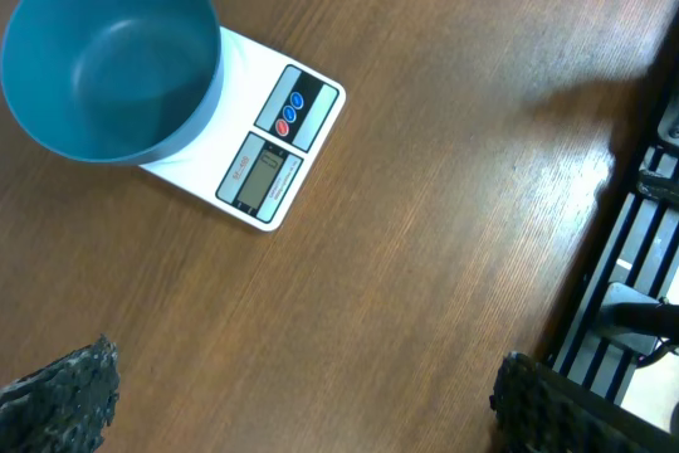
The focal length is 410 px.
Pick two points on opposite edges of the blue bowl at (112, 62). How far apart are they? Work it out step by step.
Real size ≈ 16.3 cm
Edges: (1, 82), (221, 82)
Size in the image = 221 − 1 = 220 px
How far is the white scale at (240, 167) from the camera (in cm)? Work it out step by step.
Real size ≈ 15.1 cm
Edges: (208, 201), (285, 57)
Size in the image = √((285 − 208)² + (201 − 57)²) = 163 px
Depth = focal length × real size / size in the image = 410 × 15.1 / 163 = 38.0 cm
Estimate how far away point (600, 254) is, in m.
0.351
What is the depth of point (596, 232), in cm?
36.7
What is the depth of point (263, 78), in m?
0.375
